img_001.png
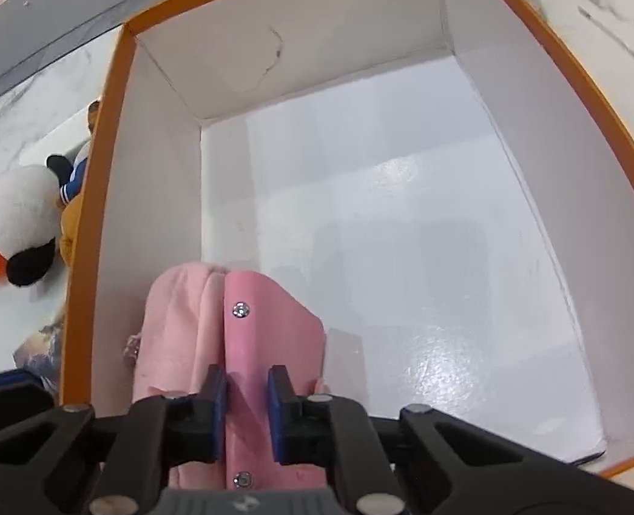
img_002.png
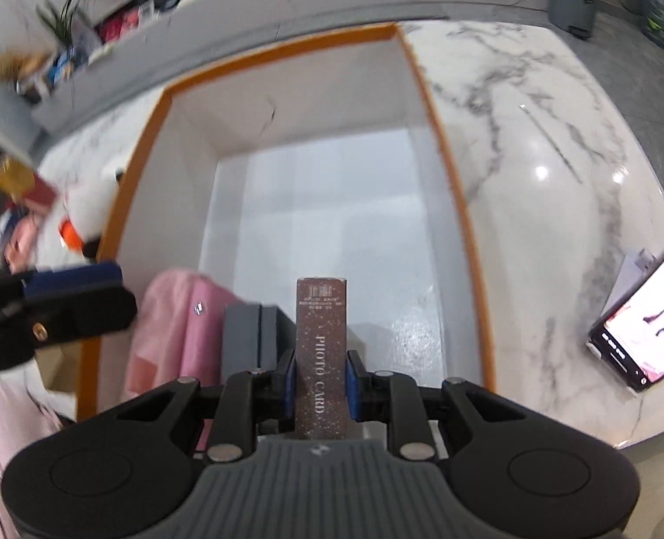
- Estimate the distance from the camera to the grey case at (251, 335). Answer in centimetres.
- It's roughly 17.1 centimetres from the lens.
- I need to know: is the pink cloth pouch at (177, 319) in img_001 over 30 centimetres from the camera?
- No.
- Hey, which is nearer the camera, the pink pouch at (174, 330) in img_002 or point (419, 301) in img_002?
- Looks like the pink pouch at (174, 330) in img_002.
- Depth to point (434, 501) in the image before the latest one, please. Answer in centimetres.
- Somewhere near 6.6 centimetres.
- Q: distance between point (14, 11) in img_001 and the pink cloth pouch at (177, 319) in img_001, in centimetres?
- Straight line: 190.6 centimetres.
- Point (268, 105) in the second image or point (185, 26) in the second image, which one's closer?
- Point (268, 105) in the second image is closer to the camera.
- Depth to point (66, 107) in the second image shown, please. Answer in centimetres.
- Depth: 146.4 centimetres.
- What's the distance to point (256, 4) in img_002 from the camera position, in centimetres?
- 112.3 centimetres or so.
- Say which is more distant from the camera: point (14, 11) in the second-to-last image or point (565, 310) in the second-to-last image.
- Point (14, 11) in the second-to-last image is further.
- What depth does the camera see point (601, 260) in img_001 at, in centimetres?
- Depth: 16.4 centimetres.
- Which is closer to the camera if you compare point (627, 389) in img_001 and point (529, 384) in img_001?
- Closer: point (627, 389) in img_001
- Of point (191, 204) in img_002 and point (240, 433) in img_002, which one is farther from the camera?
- Point (191, 204) in img_002 is further.
